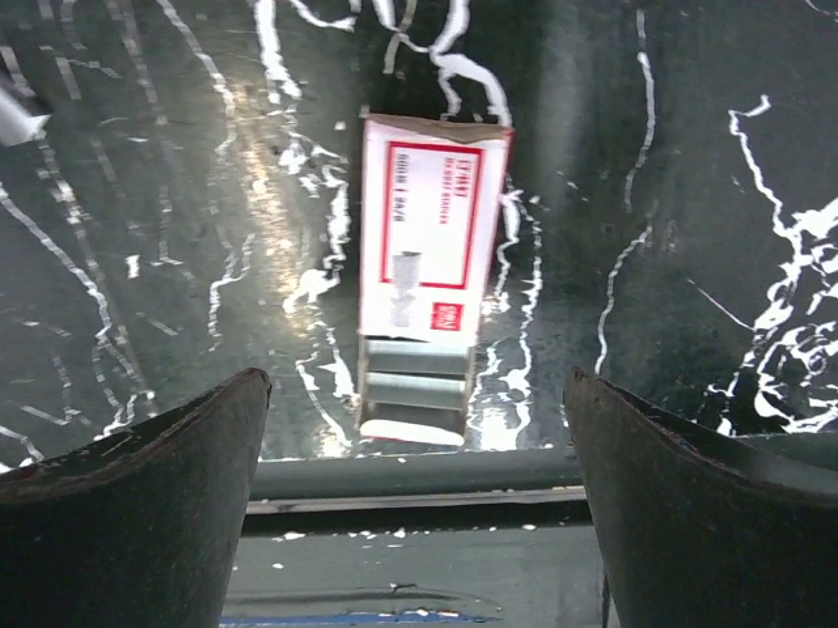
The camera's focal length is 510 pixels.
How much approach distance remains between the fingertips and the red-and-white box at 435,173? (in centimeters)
Approximately 4.4 centimeters.
